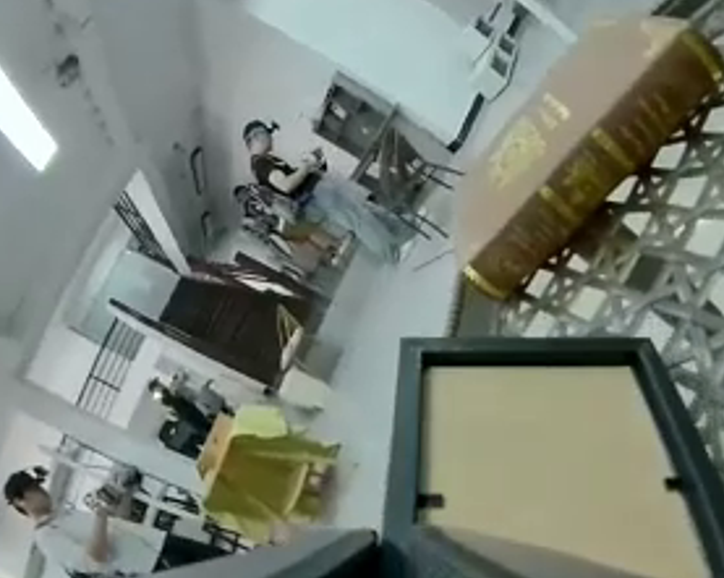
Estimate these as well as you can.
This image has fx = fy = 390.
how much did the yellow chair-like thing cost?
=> can't tell from the photo
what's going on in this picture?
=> a tilted view of a white-walled room shows a brown book with gold lettering on a woven surface next to a dark-framed tan panel, with people wearing head-mounted gear and some furniture in the background.
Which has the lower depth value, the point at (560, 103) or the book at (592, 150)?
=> the book at (592, 150)
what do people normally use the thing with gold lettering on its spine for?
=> reading
